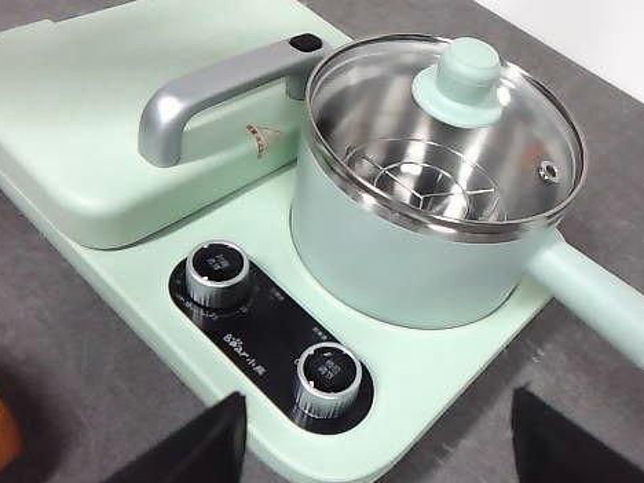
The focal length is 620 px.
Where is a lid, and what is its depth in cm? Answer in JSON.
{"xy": [460, 167], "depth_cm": 38.2}
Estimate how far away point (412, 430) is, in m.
0.32
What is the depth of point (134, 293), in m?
0.33
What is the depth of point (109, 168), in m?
0.34
